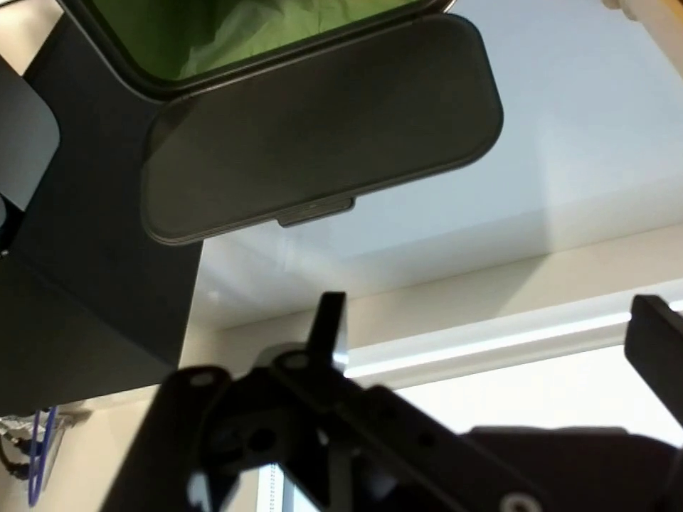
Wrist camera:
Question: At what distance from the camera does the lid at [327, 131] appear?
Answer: Roughly 31.8cm.

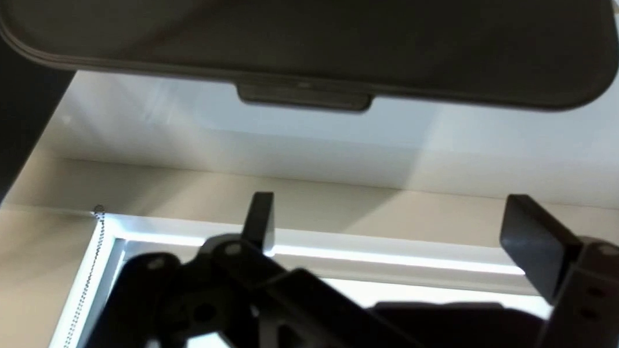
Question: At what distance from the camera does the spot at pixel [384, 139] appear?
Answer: Roughly 68.1cm.

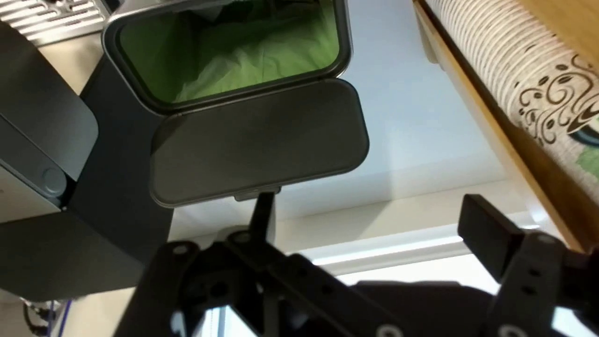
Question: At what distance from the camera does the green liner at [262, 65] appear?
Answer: Roughly 40.8cm.

